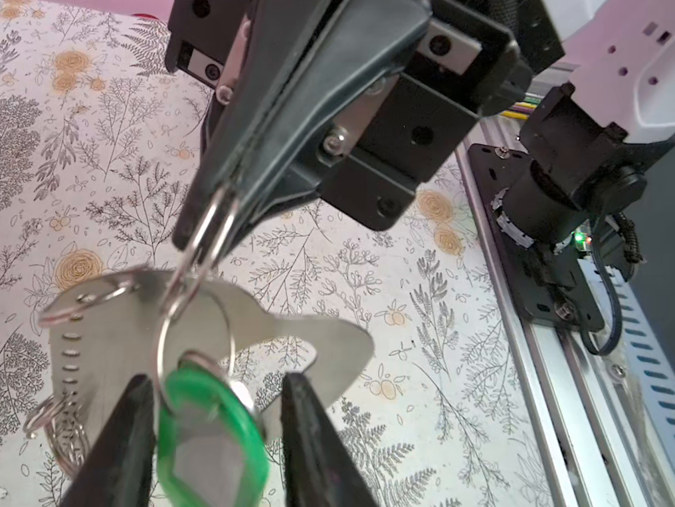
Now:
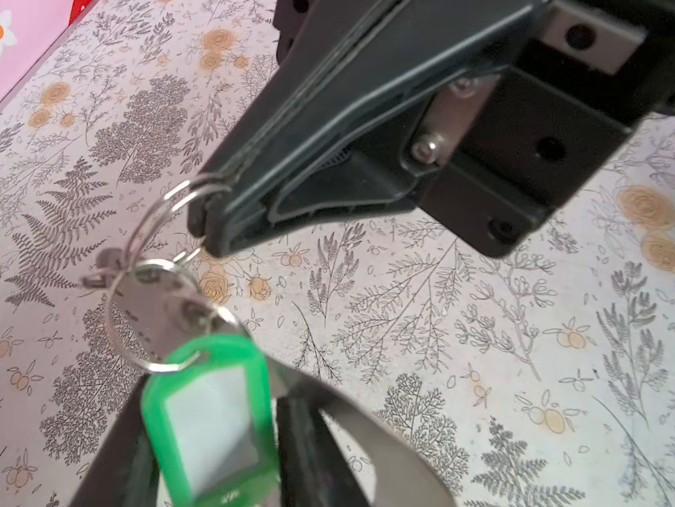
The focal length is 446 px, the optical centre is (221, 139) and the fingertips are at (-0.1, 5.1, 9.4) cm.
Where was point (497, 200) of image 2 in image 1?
[386, 181]
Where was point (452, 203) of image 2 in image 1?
[349, 189]
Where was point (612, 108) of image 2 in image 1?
[462, 101]
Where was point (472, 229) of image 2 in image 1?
[363, 210]
